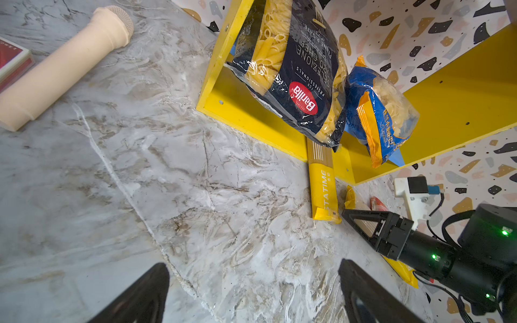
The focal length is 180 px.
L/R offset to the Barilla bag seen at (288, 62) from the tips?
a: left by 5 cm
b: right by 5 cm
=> b: right by 5 cm
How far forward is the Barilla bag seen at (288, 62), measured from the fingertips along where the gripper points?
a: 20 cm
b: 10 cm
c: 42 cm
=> a: 20 cm
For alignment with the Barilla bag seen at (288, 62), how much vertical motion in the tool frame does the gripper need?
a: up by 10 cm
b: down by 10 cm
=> a: up by 10 cm
